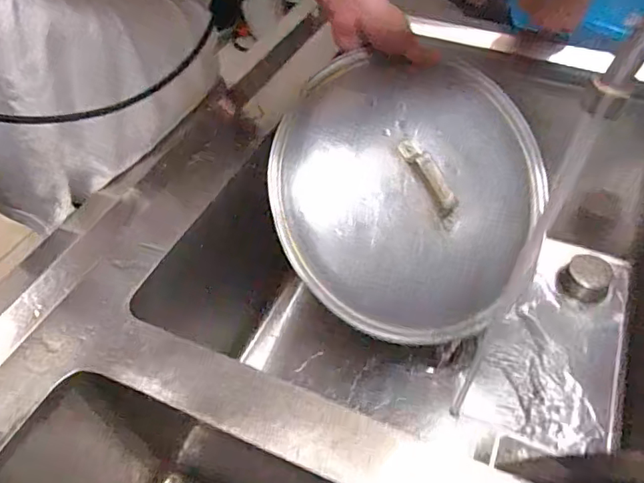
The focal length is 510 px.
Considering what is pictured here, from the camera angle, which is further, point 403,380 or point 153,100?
point 403,380

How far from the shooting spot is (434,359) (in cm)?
68.1

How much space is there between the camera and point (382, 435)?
0.364 metres

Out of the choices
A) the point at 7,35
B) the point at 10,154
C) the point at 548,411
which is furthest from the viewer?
the point at 548,411

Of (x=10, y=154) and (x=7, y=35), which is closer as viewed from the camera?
(x=7, y=35)

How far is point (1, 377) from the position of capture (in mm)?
394

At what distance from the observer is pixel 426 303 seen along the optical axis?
576 mm

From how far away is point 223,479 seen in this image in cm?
57.7

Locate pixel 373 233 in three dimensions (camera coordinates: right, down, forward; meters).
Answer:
(0.058, -0.009, 0.569)

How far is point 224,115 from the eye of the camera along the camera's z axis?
60.1 centimetres

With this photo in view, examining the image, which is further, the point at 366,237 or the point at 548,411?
the point at 548,411

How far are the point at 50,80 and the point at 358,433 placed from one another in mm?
349

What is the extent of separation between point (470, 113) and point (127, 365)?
1.535ft

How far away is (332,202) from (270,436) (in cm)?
27.8

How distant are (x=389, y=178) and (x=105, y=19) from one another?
12.25 inches

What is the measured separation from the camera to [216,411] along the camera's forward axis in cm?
37.9

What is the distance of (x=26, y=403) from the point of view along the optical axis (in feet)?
1.260

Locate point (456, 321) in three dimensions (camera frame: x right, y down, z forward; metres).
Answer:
(0.154, 0.091, 0.580)

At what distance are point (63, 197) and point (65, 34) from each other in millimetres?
150

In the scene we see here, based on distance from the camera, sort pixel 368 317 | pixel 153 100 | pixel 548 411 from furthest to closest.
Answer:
pixel 548 411 → pixel 368 317 → pixel 153 100

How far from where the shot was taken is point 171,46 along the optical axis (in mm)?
459

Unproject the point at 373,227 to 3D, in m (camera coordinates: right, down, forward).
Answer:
(0.058, -0.016, 0.568)

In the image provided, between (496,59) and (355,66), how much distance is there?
0.768 feet
